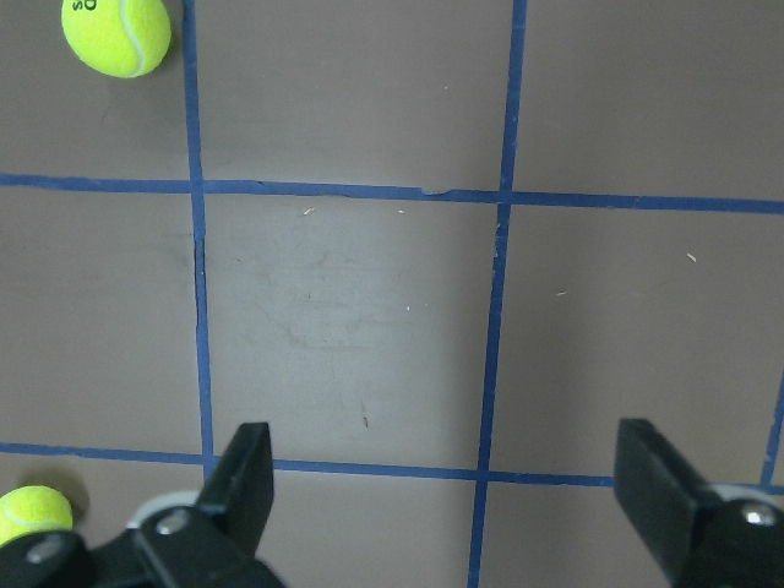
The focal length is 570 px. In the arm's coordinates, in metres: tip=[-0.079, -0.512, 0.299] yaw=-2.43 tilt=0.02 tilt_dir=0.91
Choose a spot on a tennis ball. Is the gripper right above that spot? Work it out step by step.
Tennis ball: pixel (120, 37)
Where the gripper would land: (434, 262)
Gap right in the image ≈ -0.200 m
Gap up in the image ≈ 0.158 m
Image right, in the arm's axes = (cos(yaw), sin(yaw)) = (cos(-2.43), sin(-2.43)) = (-0.757, -0.653)
Image up, in the arm's axes = (-sin(yaw), cos(yaw)) = (0.653, -0.757)
Move = gap right * image right + gap up * image up = -0.200 * (-0.757, -0.653) + 0.158 * (0.653, -0.757) = (0.255, 0.011) m
New position = tip + move = (-0.079, -0.512) + (0.255, 0.011) = (0.176, -0.501) m
Length of the move = sqrt(0.255^2 + 0.011^2) = 0.255 m
Lined up (within 0.02 m)? 0.255 >= 0.02, so no
